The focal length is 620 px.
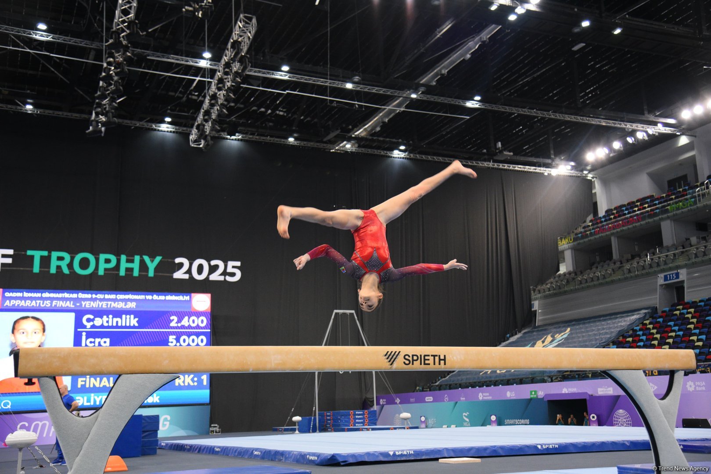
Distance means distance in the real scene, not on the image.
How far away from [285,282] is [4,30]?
317 inches

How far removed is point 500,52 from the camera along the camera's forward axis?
13172 millimetres

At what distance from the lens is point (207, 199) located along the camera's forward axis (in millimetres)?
15344

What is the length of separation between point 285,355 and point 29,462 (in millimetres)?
5352

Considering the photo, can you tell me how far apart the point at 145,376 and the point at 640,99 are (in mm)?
15850

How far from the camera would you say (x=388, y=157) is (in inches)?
682

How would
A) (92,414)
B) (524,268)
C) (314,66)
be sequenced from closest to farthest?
(92,414) < (314,66) < (524,268)

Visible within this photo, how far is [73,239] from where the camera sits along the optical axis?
14016mm

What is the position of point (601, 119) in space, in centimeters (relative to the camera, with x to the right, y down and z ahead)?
(584, -279, 1479)

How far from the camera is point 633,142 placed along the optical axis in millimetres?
16812

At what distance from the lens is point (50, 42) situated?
482 inches

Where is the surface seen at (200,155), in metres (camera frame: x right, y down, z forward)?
(-3.87, -2.03, 15.55)

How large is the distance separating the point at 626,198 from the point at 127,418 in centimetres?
1855

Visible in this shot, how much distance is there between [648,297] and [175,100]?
40.9ft

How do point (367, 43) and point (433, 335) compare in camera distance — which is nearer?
point (367, 43)

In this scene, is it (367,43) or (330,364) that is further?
(367,43)

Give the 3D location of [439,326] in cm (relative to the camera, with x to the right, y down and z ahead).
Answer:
(225, 241, 1677)

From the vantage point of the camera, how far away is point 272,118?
15859mm

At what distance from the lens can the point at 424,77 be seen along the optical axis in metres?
14.0

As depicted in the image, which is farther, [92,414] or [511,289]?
[511,289]

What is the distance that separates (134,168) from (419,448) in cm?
1199

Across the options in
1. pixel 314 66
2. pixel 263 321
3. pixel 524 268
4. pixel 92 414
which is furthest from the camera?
pixel 524 268

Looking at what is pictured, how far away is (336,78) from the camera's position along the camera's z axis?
1272cm
